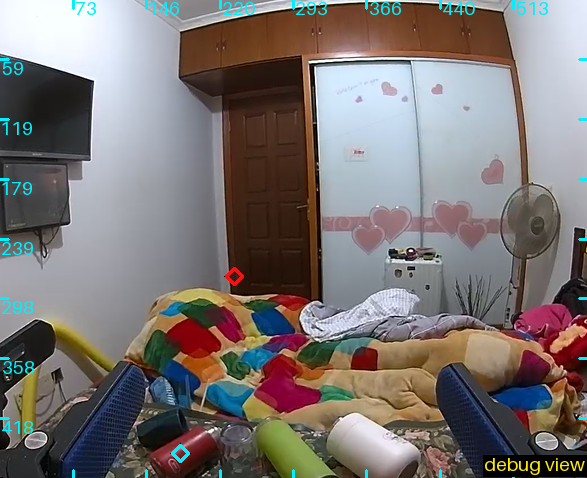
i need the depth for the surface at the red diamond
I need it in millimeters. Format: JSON {"estimate_mm": 3309}
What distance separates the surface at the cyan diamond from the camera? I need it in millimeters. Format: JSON {"estimate_mm": 446}
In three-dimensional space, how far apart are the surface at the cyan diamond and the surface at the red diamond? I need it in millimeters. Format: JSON {"estimate_mm": 2890}
